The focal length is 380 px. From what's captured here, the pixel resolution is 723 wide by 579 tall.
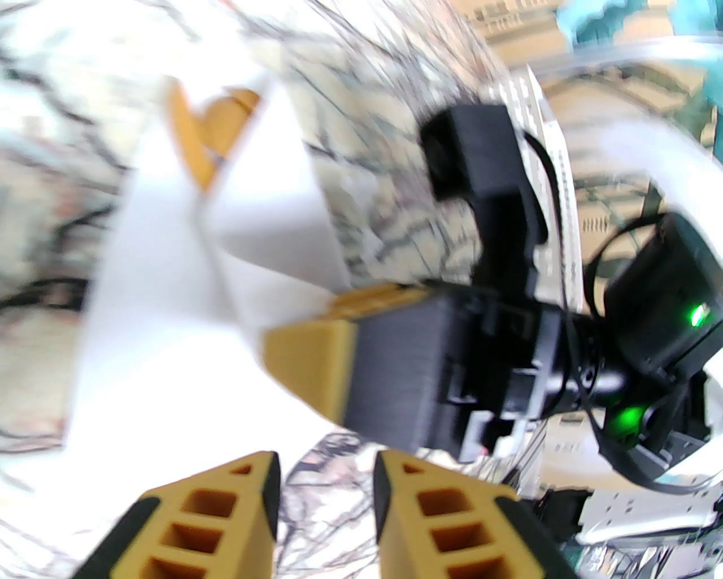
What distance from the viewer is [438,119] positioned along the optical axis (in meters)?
0.146

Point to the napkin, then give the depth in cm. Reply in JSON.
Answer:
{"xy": [169, 254], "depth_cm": 14.6}

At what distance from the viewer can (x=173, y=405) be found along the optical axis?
0.141 meters

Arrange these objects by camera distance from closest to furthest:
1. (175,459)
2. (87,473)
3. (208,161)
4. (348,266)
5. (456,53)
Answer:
1. (87,473)
2. (175,459)
3. (208,161)
4. (348,266)
5. (456,53)

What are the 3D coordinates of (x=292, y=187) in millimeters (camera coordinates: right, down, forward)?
(-17, -45, 184)

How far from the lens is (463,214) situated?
1.122 ft

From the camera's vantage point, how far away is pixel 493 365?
0.125 meters

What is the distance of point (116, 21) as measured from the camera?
0.399 ft

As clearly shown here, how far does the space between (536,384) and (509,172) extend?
8.4cm

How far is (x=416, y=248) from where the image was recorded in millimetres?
276

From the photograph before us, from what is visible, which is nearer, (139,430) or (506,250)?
(139,430)

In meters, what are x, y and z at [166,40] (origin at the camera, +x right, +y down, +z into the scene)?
(-0.079, -0.115, 0.142)

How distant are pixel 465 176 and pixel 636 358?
0.386 feet

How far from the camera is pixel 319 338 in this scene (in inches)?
4.86

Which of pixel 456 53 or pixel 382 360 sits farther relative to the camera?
pixel 456 53

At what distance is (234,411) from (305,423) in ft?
0.149

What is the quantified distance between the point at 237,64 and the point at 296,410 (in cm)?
18.4

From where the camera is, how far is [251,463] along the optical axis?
0.260 feet
